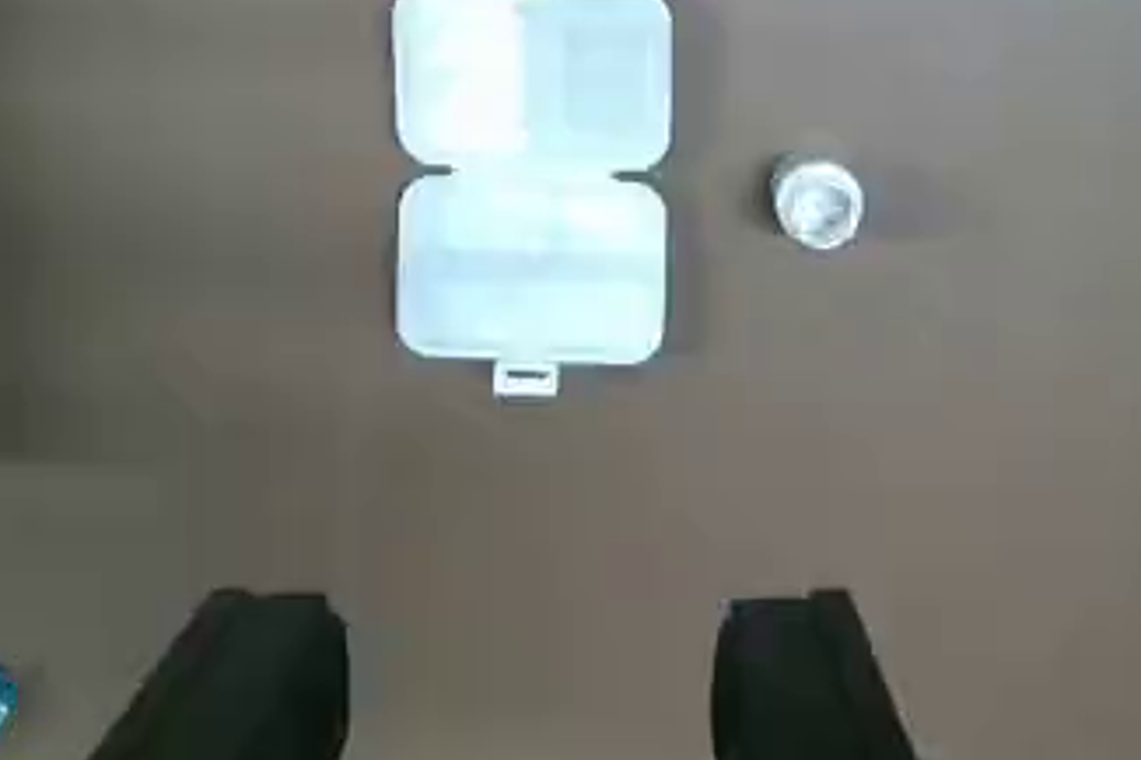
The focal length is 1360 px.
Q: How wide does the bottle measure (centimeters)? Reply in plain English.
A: Somewhere near 3.8 cm.
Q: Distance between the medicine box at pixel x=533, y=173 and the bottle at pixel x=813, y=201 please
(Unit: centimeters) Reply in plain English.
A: That's roughly 11.3 cm.
